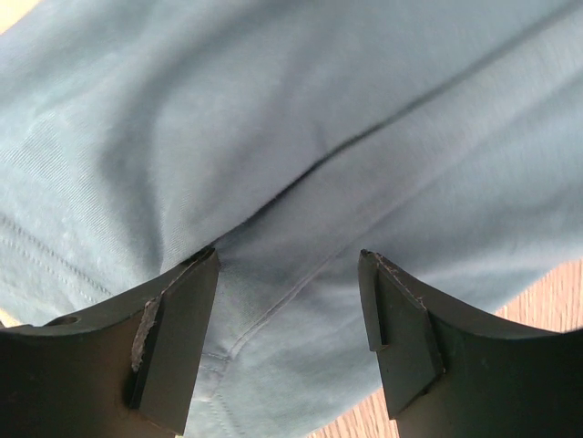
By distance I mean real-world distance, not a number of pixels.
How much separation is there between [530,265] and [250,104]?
5.90 inches

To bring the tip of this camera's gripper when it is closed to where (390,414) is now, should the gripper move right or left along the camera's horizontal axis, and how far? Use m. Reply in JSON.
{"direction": "right", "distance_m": 0.032}

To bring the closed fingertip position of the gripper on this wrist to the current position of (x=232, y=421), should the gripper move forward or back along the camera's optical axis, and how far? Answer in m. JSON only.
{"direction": "forward", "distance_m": 0.030}

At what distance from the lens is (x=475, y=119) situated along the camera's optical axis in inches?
5.53

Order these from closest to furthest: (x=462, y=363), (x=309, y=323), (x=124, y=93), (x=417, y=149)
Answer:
(x=462, y=363), (x=124, y=93), (x=417, y=149), (x=309, y=323)

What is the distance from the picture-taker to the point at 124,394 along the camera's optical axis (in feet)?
0.240

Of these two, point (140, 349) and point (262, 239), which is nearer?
point (140, 349)

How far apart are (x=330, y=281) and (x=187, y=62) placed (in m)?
0.103

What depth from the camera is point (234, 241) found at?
147 mm

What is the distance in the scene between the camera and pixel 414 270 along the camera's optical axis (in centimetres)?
16.0

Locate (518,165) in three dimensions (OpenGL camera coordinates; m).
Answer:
(0.097, 0.023, -0.153)

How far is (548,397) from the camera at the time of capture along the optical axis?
0.047 m

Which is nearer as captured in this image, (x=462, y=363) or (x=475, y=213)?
(x=462, y=363)

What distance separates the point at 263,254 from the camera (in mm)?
149

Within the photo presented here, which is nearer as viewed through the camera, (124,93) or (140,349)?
(140,349)

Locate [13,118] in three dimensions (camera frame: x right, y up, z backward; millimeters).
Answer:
(-96, 34, -121)

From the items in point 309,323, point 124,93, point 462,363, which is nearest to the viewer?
point 462,363

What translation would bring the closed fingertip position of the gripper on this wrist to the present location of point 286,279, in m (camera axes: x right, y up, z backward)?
(0.000, -0.008, -0.003)

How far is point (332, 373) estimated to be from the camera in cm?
17.7

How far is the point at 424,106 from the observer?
13.7 centimetres

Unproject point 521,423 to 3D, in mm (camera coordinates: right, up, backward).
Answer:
(34, -31, -53)

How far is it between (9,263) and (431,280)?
17.8 cm

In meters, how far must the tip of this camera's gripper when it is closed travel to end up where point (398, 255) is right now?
0.050

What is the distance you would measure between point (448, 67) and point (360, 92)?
0.035m

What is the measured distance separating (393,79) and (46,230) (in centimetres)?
14.4

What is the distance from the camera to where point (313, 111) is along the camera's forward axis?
0.133 meters

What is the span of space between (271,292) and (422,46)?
4.45 inches
